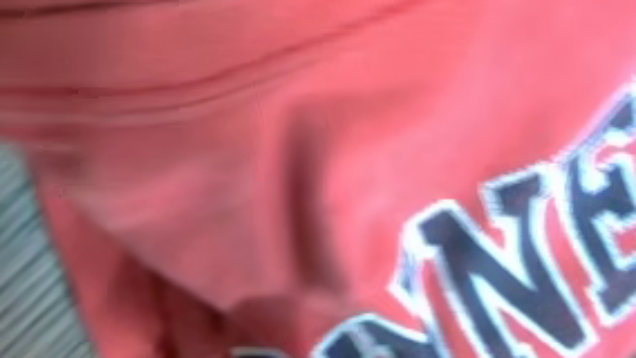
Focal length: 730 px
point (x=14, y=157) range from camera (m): 0.137
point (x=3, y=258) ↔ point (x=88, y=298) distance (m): 0.022
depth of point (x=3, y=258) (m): 0.145
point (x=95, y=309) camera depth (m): 0.161
